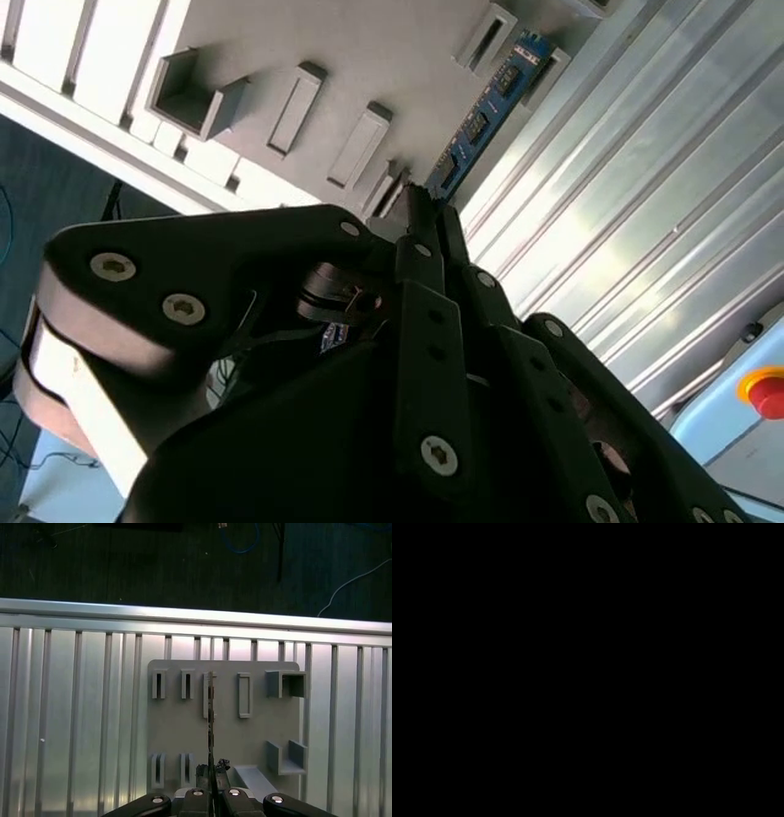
Which of these is closer to the viewer: the point at [245, 550] or the tray at [177, 732]?
[1] the point at [245, 550]
[2] the tray at [177, 732]
[2] the tray at [177, 732]

What depth would a depth sensor at the camera report for the point at [350, 753]?
[1] 74.0 centimeters
[2] 34.3 centimeters
[2] 34.3 centimeters

Tell me whether the point at [197, 748] is closer to the camera than the point at [154, 580].
[1] No
[2] Yes
[2] Yes

What distance separates the point at [93, 546] from the camera?
[1] 72.9 centimeters
[2] 110.5 centimeters
[3] 48.1 centimeters
[4] 31.7 centimeters
[2] 110.5 centimeters

